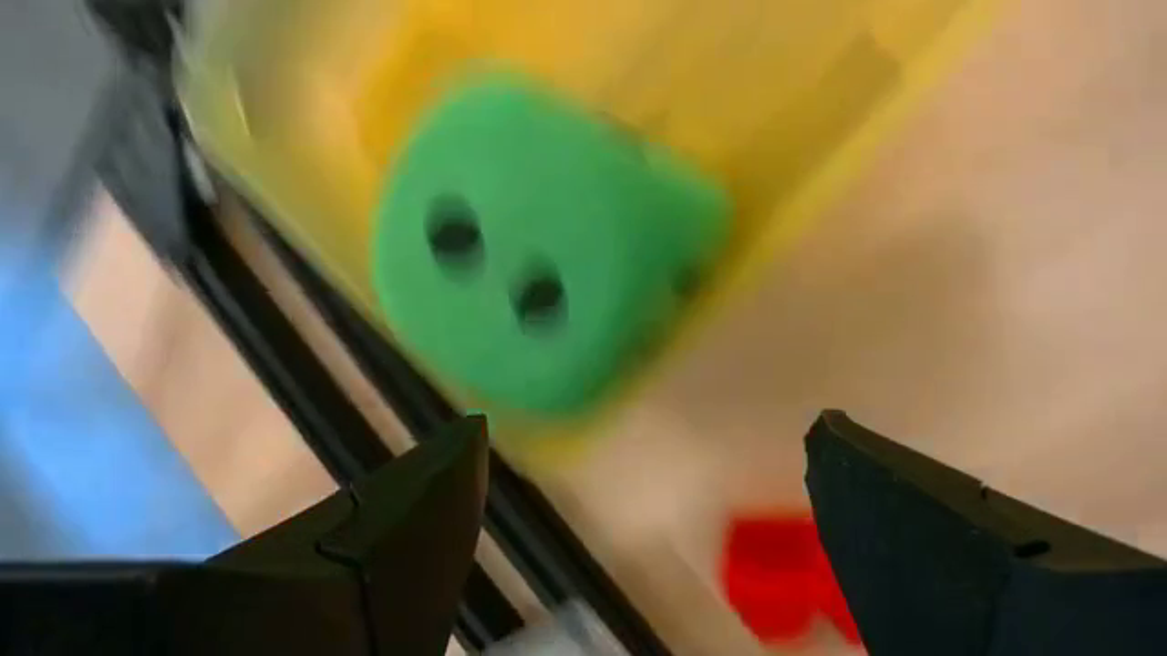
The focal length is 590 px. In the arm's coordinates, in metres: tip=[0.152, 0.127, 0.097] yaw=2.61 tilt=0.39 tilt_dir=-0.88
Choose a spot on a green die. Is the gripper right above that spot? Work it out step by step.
Green die: at (529, 256)
Spot straight below the gripper: (730, 323)
Offset right in the image ~ -0.045 m
Offset up in the image ~ 0.028 m
Image right, in the arm's axes = (cos(yaw), sin(yaw)) = (cos(2.61), sin(2.61)) = (-0.862, 0.507)
Image up, in the arm's axes = (-sin(yaw), cos(yaw)) = (-0.507, -0.862)
Move = offset right * image right + offset up * image up = -0.045 * (-0.862, 0.507) + 0.028 * (-0.507, -0.862) = (0.025, -0.047) m
Goal = tip + move = (0.152, 0.127) + (0.025, -0.047) = (0.177, 0.080) m
Length of the move = sqrt(0.025**2 + (-0.047)**2) = 0.053 m
Lined up (within 0.02 m)? 0.053 >= 0.02, so no
